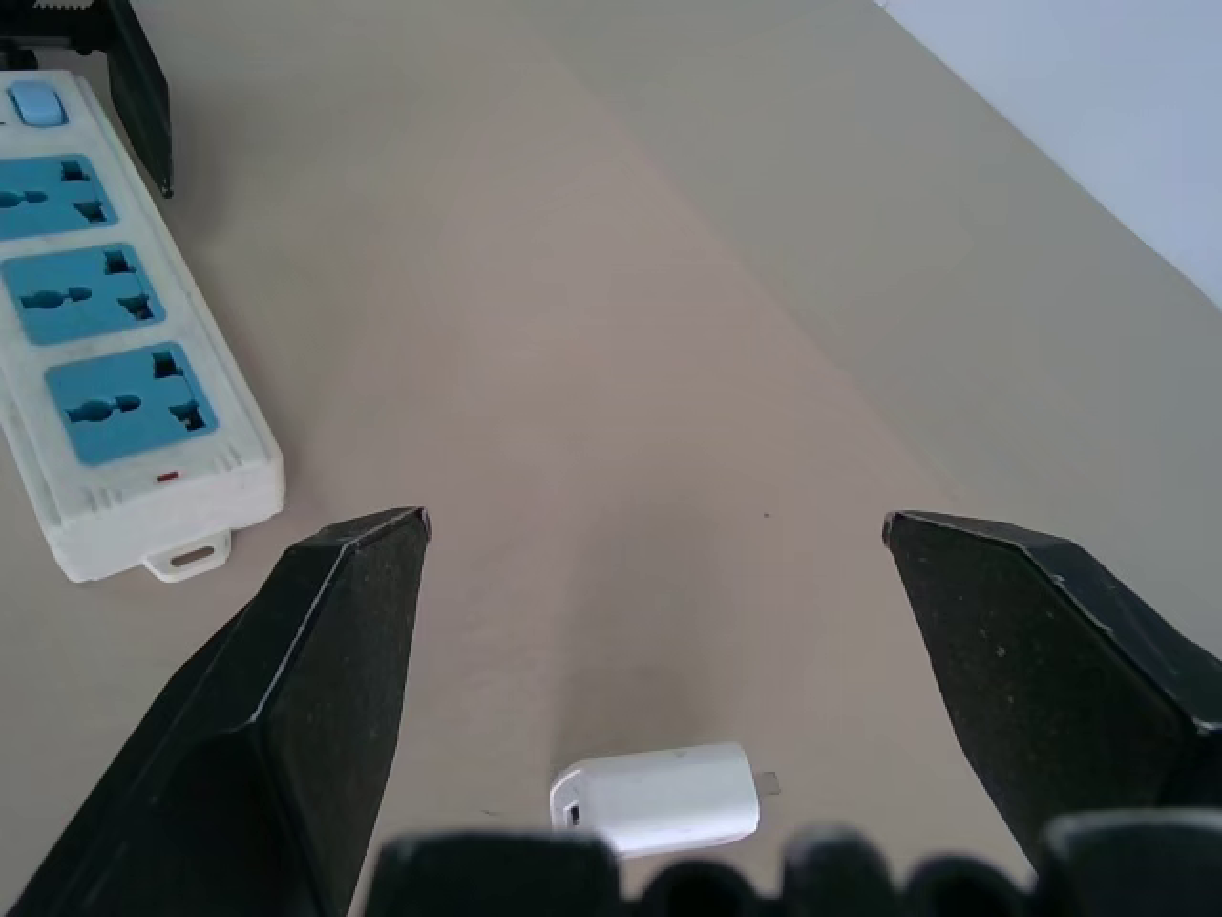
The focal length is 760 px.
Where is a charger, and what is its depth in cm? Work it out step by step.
Position in the image: (653, 797)
Endpoints: (658, 752), (671, 852)
Apparent size = sqrt((671 - 658)^2 + (852 - 752)^2) = 101 px
Physical size ≈ 2.6 cm
Distance = focal length * physical size / apparent size = 760 * 2.6 / 101 = 19.6 cm
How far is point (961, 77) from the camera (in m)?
0.57
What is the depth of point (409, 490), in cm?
25.3
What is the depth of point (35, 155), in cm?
23.8
